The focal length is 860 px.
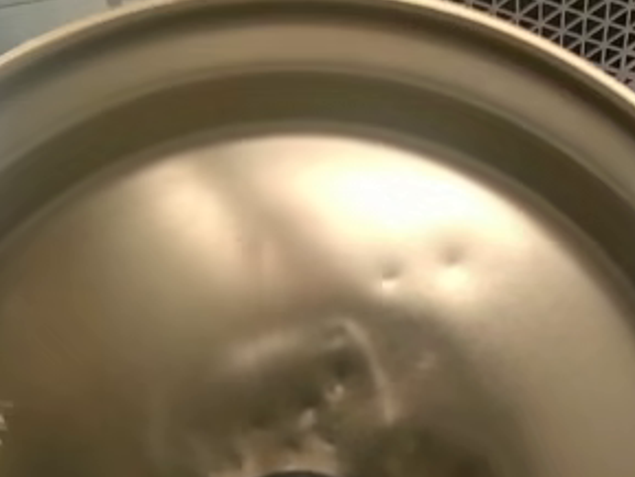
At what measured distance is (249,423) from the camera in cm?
13.8

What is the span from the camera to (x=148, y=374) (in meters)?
0.14

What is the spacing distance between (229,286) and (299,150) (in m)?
0.03

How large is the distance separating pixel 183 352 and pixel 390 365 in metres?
0.03

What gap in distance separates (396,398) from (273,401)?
2.0cm

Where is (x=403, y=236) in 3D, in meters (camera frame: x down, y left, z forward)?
(0.000, -0.014, 0.137)

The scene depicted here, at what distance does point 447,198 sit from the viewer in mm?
137

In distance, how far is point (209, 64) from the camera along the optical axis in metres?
0.13

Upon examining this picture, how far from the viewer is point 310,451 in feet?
0.45

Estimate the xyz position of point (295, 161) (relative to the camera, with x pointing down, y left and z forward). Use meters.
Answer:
(-0.012, 0.003, 0.139)

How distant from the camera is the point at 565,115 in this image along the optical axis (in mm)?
129

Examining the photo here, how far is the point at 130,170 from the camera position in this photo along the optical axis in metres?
0.14

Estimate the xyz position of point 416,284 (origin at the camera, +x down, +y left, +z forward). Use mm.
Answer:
(8, -16, 137)

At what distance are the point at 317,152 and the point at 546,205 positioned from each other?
37 millimetres

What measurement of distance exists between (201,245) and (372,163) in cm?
3.0

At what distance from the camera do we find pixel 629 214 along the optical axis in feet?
0.42

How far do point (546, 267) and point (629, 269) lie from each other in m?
0.01

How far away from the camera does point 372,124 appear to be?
0.14 meters
